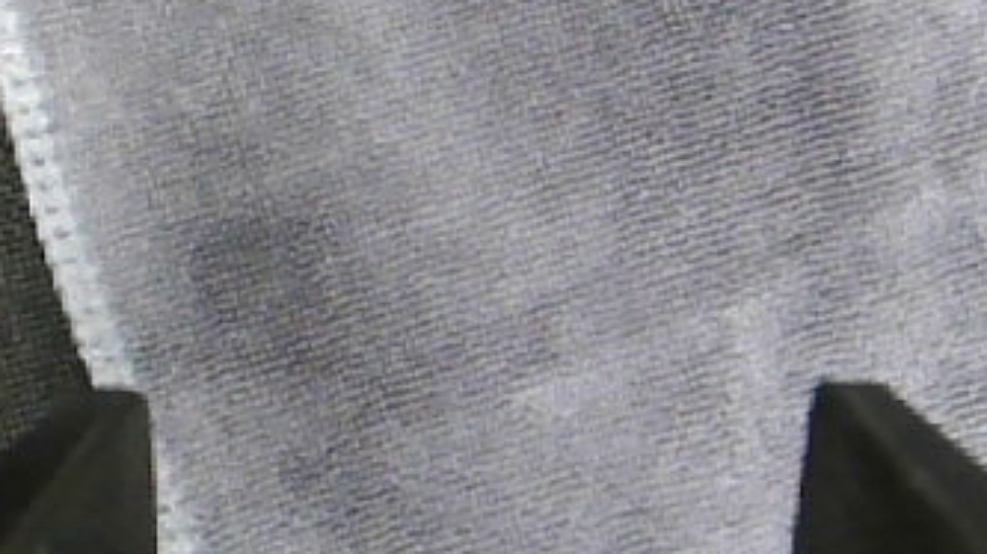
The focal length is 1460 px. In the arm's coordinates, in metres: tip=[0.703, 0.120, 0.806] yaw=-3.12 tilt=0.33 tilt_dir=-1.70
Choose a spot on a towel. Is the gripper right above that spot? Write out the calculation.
Towel: at (721, 143)
Spot straight below the gripper: (434, 318)
Offset right in the image ≈ 0.039 m
Offset up in the image ≈ 0.024 m
Image right, in the arm's axes = (cos(yaw), sin(yaw)) = (cos(-3.12), sin(-3.12)) = (-1.000, -0.022)
Image up, in the arm's axes = (-sin(yaw), cos(yaw)) = (0.022, -1.000)
Move = offset right × image right + offset up × image up = 0.039 × (-1.000, -0.022) + 0.024 × (0.022, -1.000) = (-0.038, -0.025) m
Target = tip + move = (0.703, 0.120) + (-0.038, -0.025) = (0.665, 0.095) m
Length of the move = √((-0.038)² + (-0.025)²) = 0.045 m
Lined up (within 0.02 m)? 0.045 ≥ 0.02, so no
